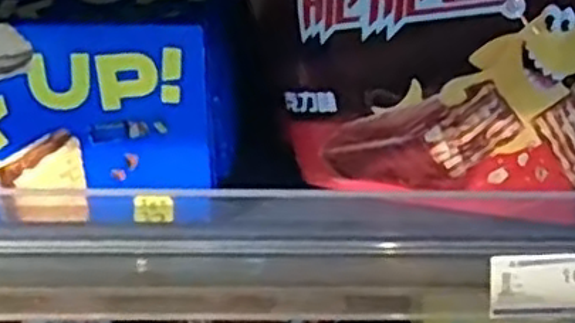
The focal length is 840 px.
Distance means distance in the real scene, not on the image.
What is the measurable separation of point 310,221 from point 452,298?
9.0 cm

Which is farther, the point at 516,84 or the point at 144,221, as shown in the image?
the point at 144,221

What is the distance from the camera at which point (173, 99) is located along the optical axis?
44.0 cm

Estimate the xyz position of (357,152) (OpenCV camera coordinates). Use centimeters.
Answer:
(3.8, -0.5, 45.5)

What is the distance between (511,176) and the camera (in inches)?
16.95

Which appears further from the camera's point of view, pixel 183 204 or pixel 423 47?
pixel 183 204

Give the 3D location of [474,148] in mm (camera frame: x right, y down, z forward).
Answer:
(98, -7, 428)

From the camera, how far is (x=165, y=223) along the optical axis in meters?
0.461

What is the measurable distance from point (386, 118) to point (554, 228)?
10.9 centimetres

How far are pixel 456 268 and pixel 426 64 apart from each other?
11.6 cm

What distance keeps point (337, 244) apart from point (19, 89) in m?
0.182

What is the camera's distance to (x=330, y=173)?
0.468m

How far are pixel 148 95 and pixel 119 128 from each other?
0.080 ft

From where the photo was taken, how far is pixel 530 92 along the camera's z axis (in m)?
0.403

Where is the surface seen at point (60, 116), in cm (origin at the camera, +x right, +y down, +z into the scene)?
(-11.4, -2.3, 44.8)

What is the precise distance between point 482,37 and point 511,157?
0.068 m

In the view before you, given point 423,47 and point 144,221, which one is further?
point 144,221

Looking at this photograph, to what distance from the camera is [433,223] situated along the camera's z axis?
1.465 feet

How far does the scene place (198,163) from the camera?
450 mm

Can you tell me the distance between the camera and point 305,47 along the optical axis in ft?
1.466

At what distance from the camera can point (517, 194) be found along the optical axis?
17.12 inches
